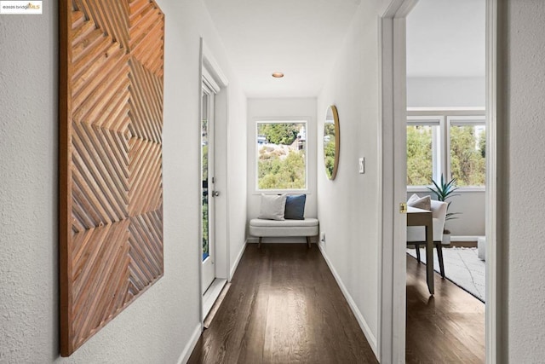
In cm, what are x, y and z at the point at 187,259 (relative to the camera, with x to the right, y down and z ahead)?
(-53, 49, 210)

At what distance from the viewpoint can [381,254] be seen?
2.03 meters

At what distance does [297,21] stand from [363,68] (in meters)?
0.76

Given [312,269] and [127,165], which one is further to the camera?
[312,269]

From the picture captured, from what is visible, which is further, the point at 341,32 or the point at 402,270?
the point at 341,32

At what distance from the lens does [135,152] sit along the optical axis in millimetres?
1314

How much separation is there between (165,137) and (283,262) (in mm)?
3048

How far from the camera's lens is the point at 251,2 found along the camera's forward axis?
247cm

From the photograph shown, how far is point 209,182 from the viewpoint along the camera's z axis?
353cm

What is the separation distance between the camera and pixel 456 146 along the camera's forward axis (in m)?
5.62

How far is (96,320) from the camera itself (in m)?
1.04

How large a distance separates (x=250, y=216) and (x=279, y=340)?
341 cm

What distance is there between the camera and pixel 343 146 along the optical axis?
3291 mm

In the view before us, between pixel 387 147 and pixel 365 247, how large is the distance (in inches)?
31.6

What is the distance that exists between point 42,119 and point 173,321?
1.33 m

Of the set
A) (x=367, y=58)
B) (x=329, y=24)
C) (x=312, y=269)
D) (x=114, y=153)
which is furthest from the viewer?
(x=312, y=269)

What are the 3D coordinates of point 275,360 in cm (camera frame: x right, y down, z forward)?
(2, 109, 205)

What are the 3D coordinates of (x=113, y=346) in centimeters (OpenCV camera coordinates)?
(-56, 58, 118)

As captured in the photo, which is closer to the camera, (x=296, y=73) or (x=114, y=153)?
(x=114, y=153)

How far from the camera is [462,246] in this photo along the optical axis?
515cm

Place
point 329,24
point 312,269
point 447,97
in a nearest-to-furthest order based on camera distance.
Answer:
point 329,24
point 312,269
point 447,97

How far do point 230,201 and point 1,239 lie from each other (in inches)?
123

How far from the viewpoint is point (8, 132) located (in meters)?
0.73
